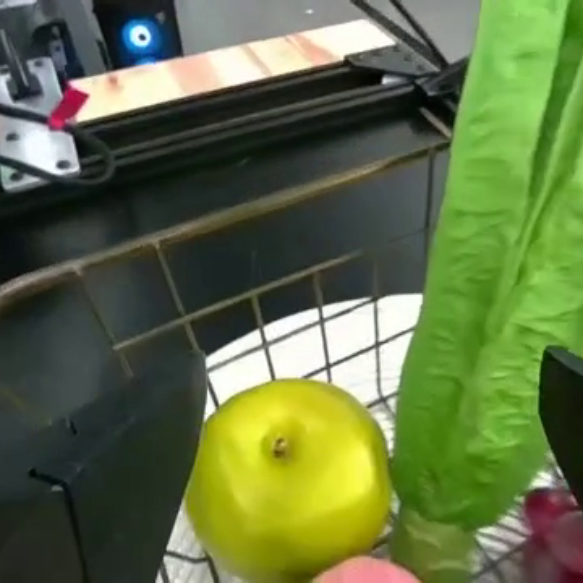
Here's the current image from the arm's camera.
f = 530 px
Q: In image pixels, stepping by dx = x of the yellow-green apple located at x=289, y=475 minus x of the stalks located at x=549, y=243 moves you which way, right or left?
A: left
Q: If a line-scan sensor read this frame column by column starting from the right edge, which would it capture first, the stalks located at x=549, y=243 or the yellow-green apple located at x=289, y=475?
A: the stalks
